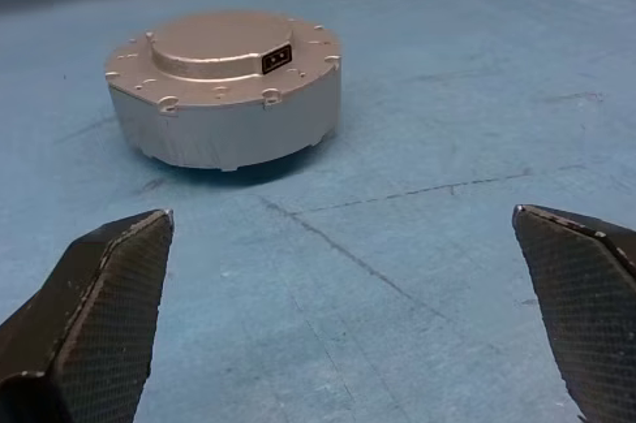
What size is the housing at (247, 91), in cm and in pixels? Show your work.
Real size ≈ 9.4 cm
Edges: (110, 91), (340, 91)
Apparent size = 340 - 110 = 230 px
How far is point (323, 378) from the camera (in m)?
0.134
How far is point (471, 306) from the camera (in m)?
0.150
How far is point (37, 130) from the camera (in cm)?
25.1
